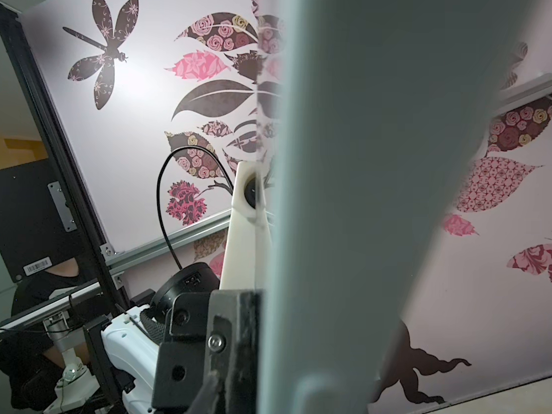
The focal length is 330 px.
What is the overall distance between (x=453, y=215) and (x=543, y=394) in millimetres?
299

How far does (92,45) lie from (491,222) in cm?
83.5

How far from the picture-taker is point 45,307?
74.8 centimetres

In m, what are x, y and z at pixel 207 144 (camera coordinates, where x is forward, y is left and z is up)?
(0.654, 0.136, 0.116)

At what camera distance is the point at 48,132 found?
65.7cm

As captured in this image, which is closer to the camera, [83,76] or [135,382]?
[135,382]

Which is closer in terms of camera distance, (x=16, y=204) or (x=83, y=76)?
(x=83, y=76)

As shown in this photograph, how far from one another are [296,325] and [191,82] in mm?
664

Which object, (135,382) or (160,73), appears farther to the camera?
(160,73)

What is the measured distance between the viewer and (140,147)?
0.667 m

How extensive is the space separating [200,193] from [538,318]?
684mm

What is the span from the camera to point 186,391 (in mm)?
148

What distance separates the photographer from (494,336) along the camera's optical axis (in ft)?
2.122

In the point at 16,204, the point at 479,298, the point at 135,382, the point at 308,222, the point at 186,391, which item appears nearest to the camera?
the point at 308,222

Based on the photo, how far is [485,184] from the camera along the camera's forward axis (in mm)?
617

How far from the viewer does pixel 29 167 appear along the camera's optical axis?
2.466ft

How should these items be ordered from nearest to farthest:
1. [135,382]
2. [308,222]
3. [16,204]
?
[308,222], [135,382], [16,204]

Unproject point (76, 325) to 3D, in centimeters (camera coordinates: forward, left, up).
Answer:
(79.2, 47.4, -26.4)

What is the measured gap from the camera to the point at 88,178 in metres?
0.683

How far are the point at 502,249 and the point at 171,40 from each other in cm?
73.2

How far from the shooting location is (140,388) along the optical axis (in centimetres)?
44.8

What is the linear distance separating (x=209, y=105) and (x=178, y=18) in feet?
0.542

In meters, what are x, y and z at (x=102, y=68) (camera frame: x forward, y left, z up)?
(0.657, 0.348, 0.261)
